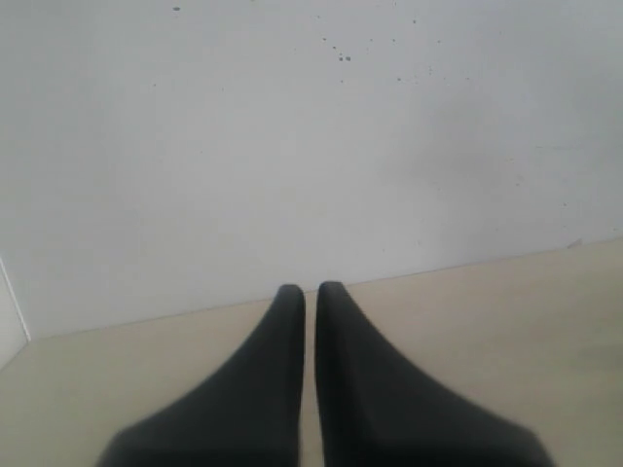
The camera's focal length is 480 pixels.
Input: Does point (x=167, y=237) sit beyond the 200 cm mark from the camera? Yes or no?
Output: no
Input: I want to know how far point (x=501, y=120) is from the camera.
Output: 63.6 cm
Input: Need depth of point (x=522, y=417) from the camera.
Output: 39.8 cm
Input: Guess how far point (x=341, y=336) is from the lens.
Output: 8.8 cm
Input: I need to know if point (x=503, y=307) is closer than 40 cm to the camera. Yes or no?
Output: no
